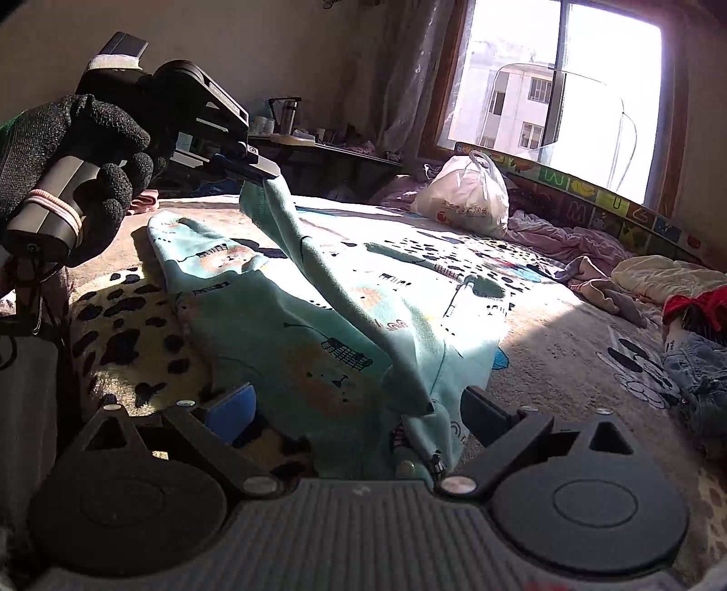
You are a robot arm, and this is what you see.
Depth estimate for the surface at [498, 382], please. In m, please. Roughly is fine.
0.27 meters

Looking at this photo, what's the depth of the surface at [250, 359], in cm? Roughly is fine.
21 centimeters

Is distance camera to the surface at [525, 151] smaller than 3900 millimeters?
yep

